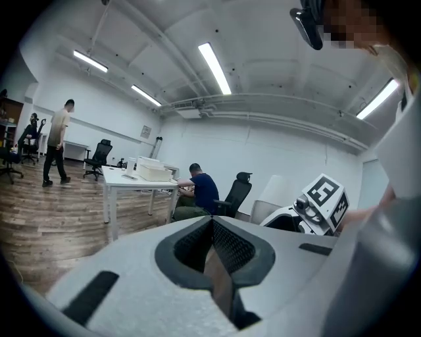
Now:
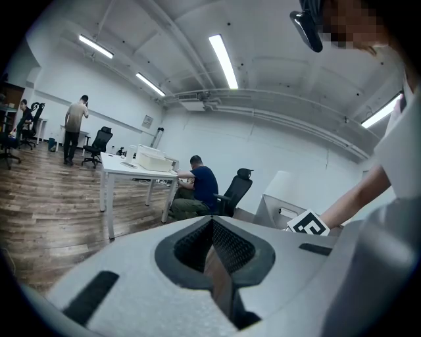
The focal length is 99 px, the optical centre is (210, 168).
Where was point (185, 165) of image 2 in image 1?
[185, 173]
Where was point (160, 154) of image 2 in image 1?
[159, 164]
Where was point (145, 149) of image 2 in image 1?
[145, 161]
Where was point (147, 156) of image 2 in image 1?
[146, 168]
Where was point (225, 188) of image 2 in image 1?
[225, 194]
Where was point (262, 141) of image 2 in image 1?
[259, 143]
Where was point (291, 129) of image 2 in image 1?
[287, 128]
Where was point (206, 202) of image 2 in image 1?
[207, 208]
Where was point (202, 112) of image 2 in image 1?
[199, 119]
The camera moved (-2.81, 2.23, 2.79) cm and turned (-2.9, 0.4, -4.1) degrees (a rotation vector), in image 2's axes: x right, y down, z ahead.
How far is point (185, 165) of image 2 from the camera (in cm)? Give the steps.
Same point in image 1: (185, 173)
Lens distortion: small
Corrected for the turn = (185, 173) rotated by (2.9, -0.4, 4.1) degrees = (184, 166)
Shift in x = 184 - 185 = -1 px, too small to triangulate
Depth ≈ 356.1 cm
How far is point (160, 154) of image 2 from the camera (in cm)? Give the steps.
Same point in image 1: (159, 164)
Lens distortion: small
Corrected for the turn = (159, 164) rotated by (2.9, -0.4, 4.1) degrees = (159, 155)
Shift in x = 159 - 160 = -1 px, too small to triangulate
Depth ≈ 129.7 cm
